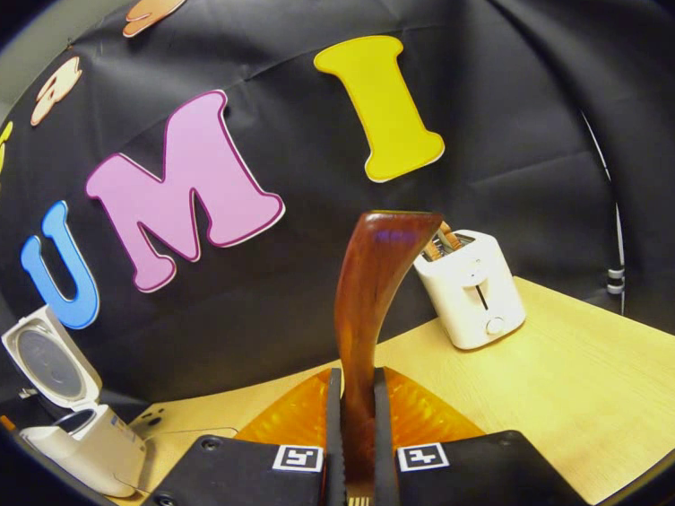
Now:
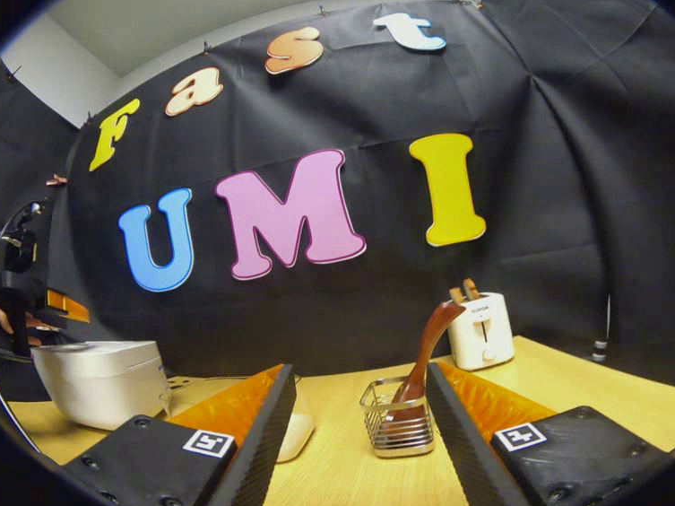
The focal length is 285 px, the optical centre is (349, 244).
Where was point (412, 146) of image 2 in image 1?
[318, 59]
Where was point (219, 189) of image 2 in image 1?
[89, 189]
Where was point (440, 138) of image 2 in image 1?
[356, 43]
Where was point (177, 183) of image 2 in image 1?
[52, 198]
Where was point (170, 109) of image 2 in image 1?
[35, 117]
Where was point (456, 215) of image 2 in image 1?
[401, 136]
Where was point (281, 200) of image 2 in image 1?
[159, 177]
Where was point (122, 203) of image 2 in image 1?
[17, 241]
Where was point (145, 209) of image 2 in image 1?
[35, 240]
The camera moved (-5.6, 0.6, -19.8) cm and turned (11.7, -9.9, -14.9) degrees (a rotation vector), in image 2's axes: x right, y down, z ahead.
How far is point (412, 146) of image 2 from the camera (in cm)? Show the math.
Same point in image 1: (318, 59)
Lens distortion: too large to triangulate
Estimated depth ≈ 66.1 cm
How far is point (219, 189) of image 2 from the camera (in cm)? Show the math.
Same point in image 1: (89, 189)
Lens distortion: too large to triangulate
Estimated depth ≈ 70.6 cm
